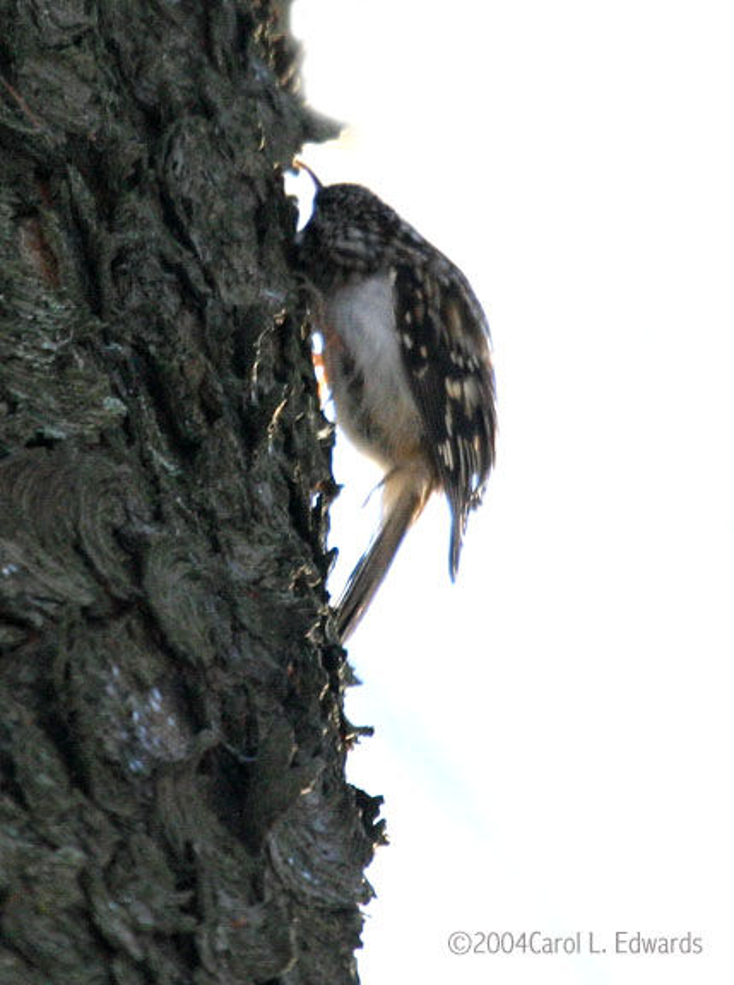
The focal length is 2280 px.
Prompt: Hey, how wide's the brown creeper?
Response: I'd say 4.2 cm.

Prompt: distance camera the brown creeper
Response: It's roughly 60.4 cm from the lens.

